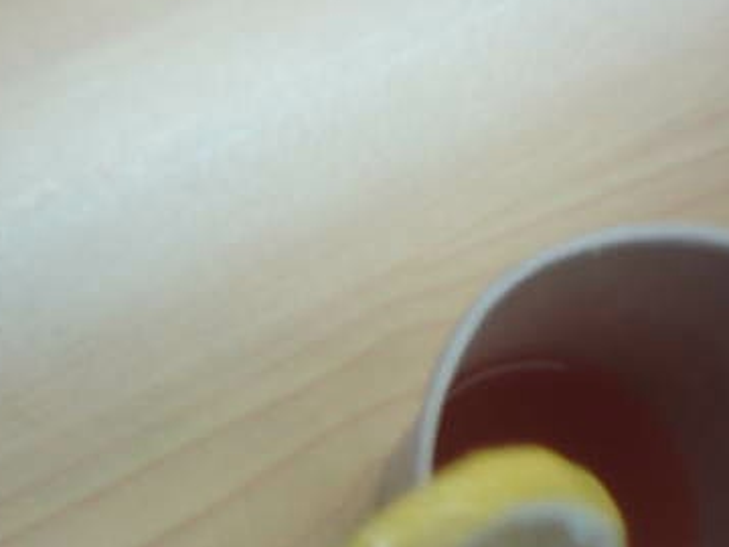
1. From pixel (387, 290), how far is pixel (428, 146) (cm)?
3.9cm
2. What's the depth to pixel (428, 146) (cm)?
23.5cm
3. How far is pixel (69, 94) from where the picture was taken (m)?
0.224m
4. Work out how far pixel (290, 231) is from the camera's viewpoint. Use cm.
22.3cm
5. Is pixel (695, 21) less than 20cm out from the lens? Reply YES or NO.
NO
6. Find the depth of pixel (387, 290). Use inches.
8.8in
